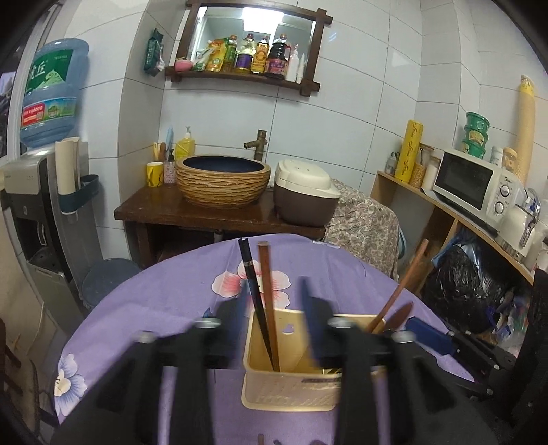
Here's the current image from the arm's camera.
Determine the additional camera distance of the woven basin near (223,185) over the long brown stick near (408,277). Roughly is fine. Tell me briefly.
Answer: About 48 cm further away.
The cream plastic utensil holder near (291,387) from the rice cooker near (303,195), distance? Roughly is fine. Tell me briefly.
Answer: I'd say 57 cm.
Depth reading at the rice cooker near (303,195)? Roughly is fine. Tell me briefly.
Answer: 65 cm from the camera.
Is the brown wooden spoon near (394,318) at less than 24 cm from the camera? Write 1 for yes and 0 for no.
Answer: 1
What's the camera's distance to the cream plastic utensil holder near (291,387)? Roughly is fine. Tell me briefly.
Answer: Estimated at 15 cm.
